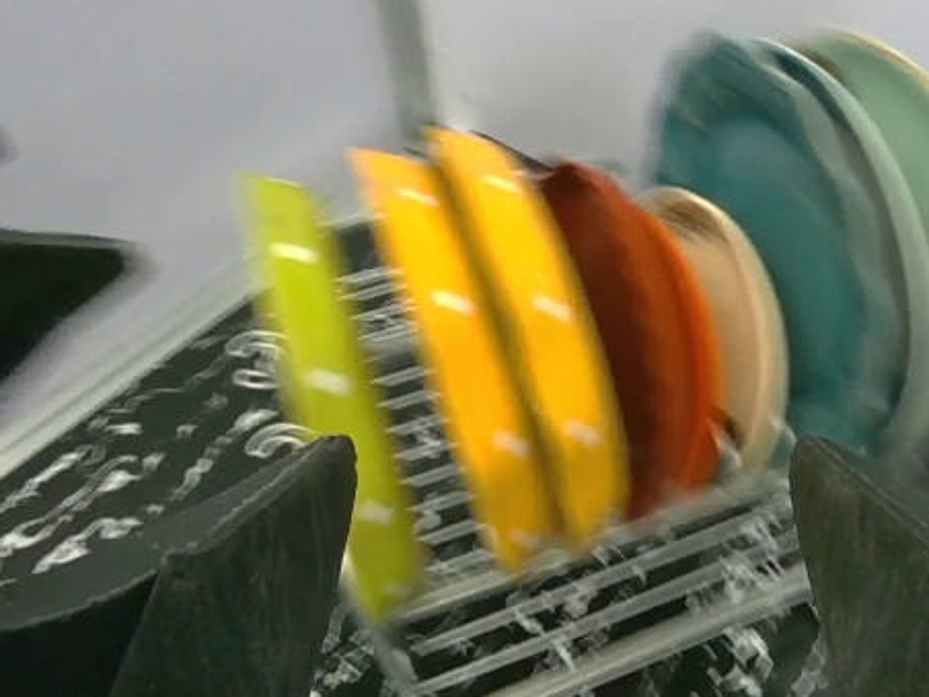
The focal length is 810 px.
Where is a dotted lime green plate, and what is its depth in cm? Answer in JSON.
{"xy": [331, 395], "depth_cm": 26.0}
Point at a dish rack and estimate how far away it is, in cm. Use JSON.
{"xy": [492, 646], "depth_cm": 54.6}
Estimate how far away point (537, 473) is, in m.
0.29
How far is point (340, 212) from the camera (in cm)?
84.6
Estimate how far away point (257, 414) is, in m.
0.66
